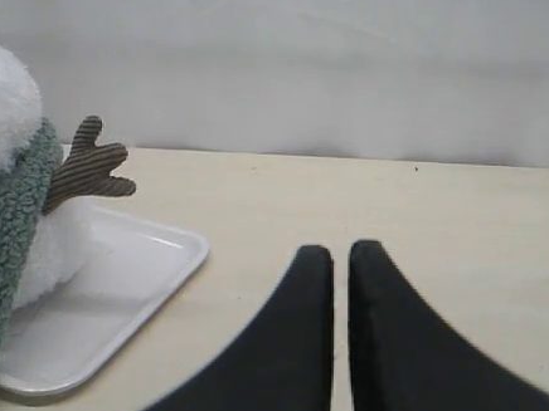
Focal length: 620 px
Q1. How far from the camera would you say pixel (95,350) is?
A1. 0.428 m, roughly.

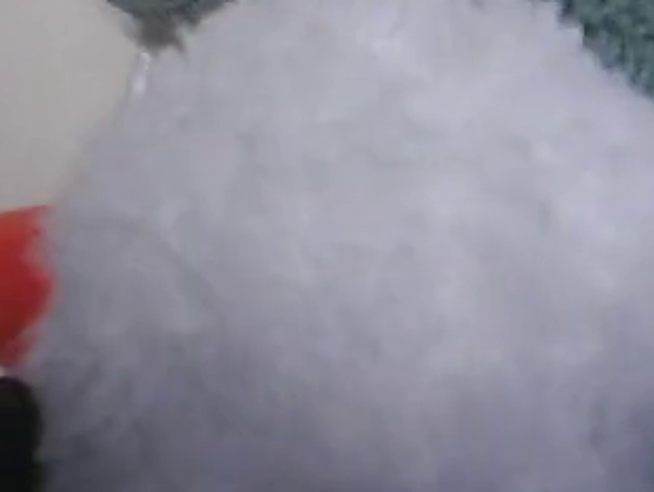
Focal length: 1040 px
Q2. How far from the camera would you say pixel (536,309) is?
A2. 0.101 m, roughly.

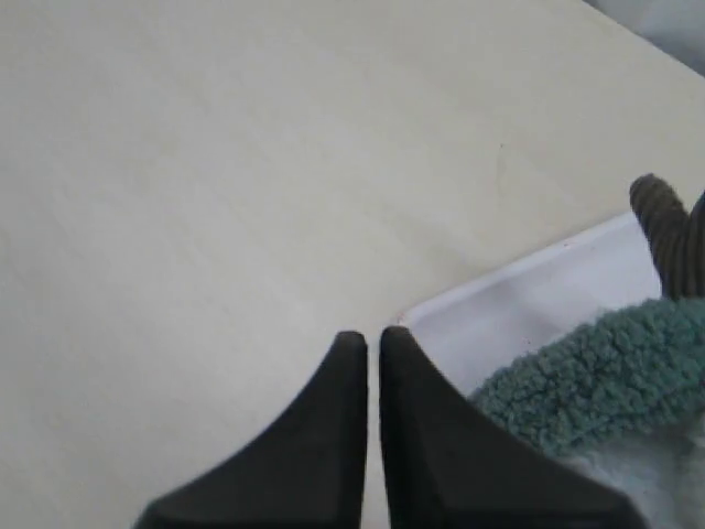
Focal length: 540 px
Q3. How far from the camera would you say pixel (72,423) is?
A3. 0.247 m, roughly.

